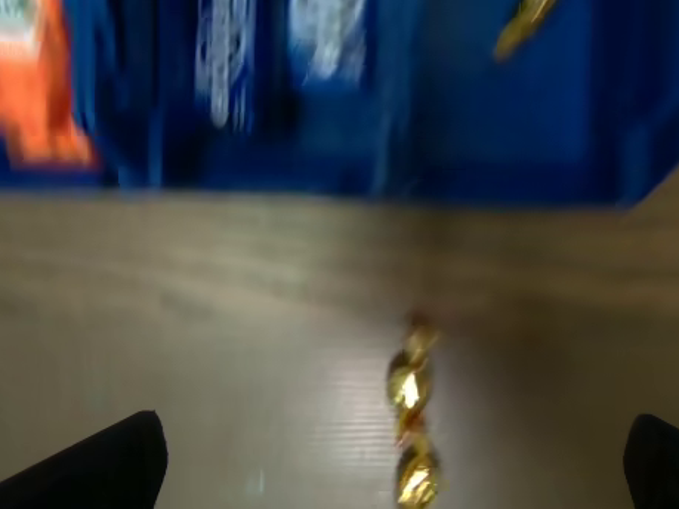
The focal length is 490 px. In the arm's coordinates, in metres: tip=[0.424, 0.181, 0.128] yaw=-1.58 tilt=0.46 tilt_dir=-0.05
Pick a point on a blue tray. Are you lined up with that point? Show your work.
Blue tray: at (521, 164)
Spot straight below the gripper: (397, 315)
Gap right in the picture ≈ 0.058 m
Gap up in the picture ≈ 0.075 m
Picture right, in the arm's axes = (cos(yaw), sin(yaw)) = (cos(-1.58), sin(-1.58)) = (-0.009, -1.000)
Picture up, in the arm's axes = (-sin(yaw), cos(yaw)) = (1.000, -0.009)
Move = gap right × picture right + gap up × picture up = 0.058 × (-0.009, -1.000) + 0.075 × (1.000, -0.009) = (0.074, -0.059) m
Target = tip + move = (0.424, 0.181) + (0.074, -0.059) = (0.498, 0.122) m
Distance to move = √(0.074² + (-0.059)²) = 0.095 m
Lined up (within 0.02 m)? 0.095 ≥ 0.02, so no
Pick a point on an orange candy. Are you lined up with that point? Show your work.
Orange candy: at (11, 61)
Spot straight below the gripper: (397, 315)
Gap right in the picture ≈ -0.152 m
Gap up in the picture ≈ 0.103 m
Picture right, in the arm's axes = (cos(yaw), sin(yaw)) = (cos(-1.58), sin(-1.58)) = (-0.009, -1.000)
Picture up, in the arm's axes = (-sin(yaw), cos(yaw)) = (1.000, -0.009)
Move = gap right × picture right + gap up × picture up = -0.152 × (-0.009, -1.000) + 0.103 × (1.000, -0.009) = (0.104, 0.151) m
Target = tip + move = (0.424, 0.181) + (0.104, 0.151) = (0.528, 0.332) m
Distance to move = √(0.104² + 0.151²) = 0.183 m
Lined up (within 0.02 m)? 0.183 ≥ 0.02, so no
